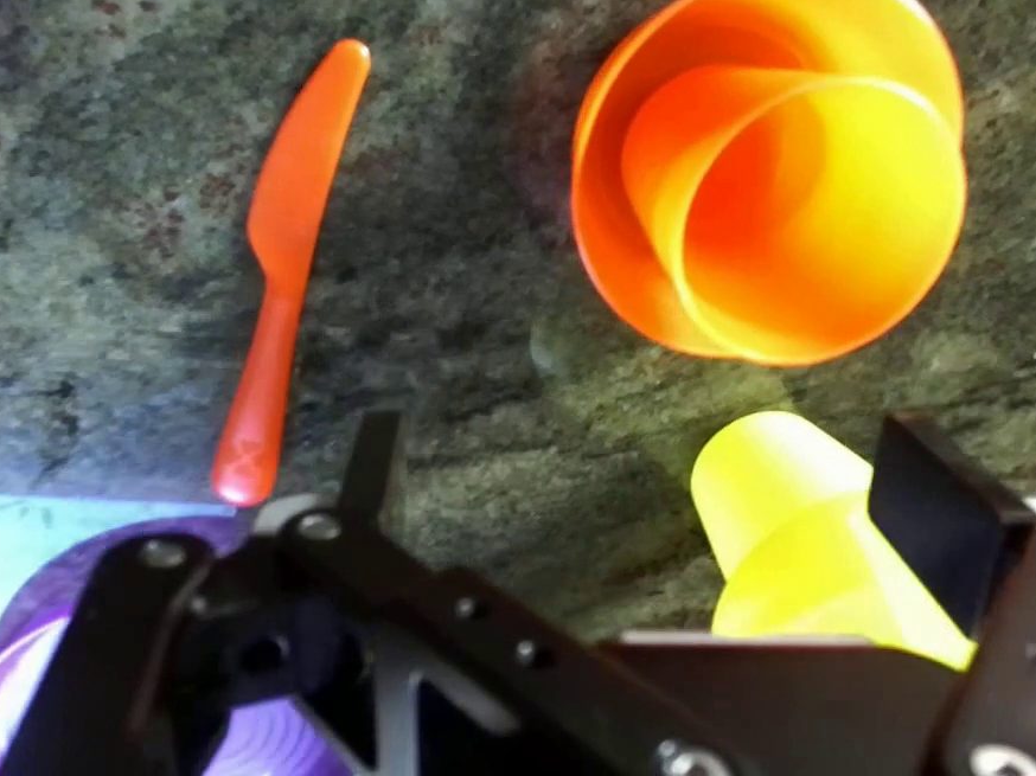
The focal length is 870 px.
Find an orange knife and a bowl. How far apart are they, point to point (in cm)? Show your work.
Orange knife: pixel (288, 233), depth ≈ 28.5 cm
Bowl: pixel (600, 190), depth ≈ 27.3 cm
Difference across the image ≈ 10.1 cm
Depth difference = 28.5 - 27.3 = 1.2 cm
Straight-line distance = sqrt(difference across the image^2 + depth difference^2) = sqrt(10.1^2 + 1.2^2) = 10.2 cm
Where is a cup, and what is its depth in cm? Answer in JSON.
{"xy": [810, 220], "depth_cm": 28.3}
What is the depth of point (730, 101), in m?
0.224
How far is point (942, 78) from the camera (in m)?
0.253
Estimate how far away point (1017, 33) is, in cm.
29.8
